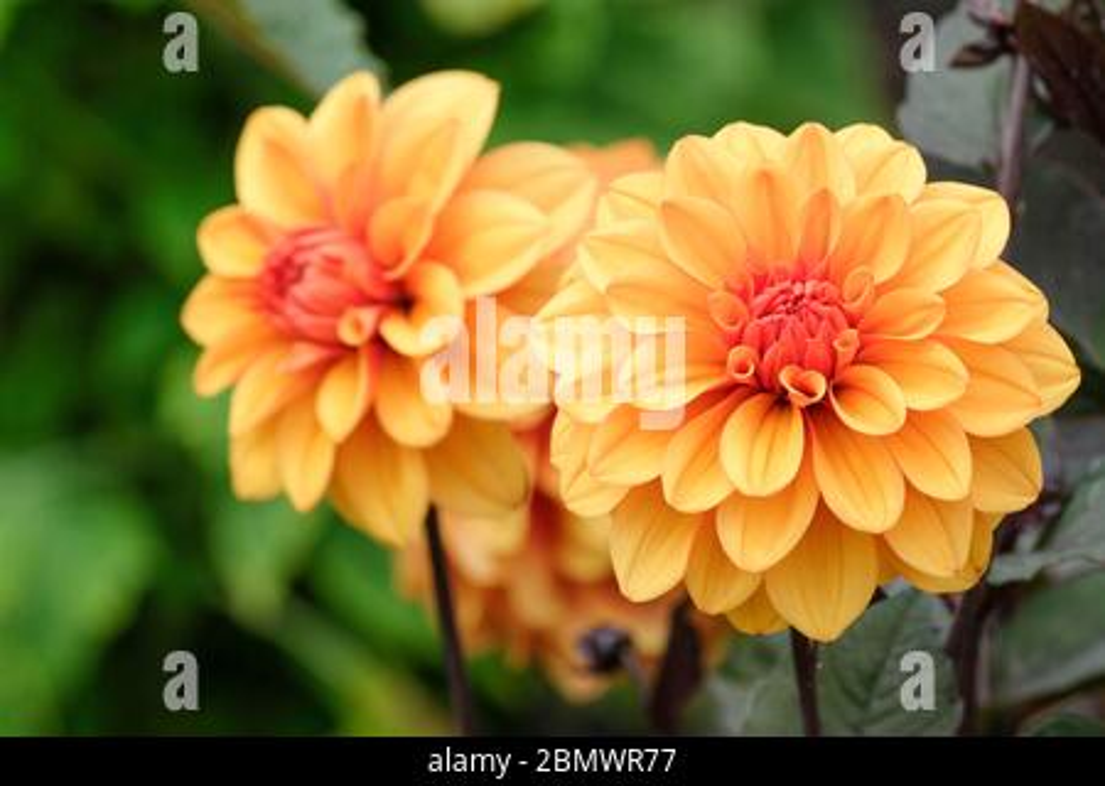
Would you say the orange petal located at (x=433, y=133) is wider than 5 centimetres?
No.
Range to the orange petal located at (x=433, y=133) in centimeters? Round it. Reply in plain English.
63 centimetres, roughly.
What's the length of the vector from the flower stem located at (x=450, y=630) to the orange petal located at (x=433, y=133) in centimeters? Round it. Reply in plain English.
Roughly 10 centimetres.
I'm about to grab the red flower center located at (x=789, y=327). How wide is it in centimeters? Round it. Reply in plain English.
Around 2 centimetres across.
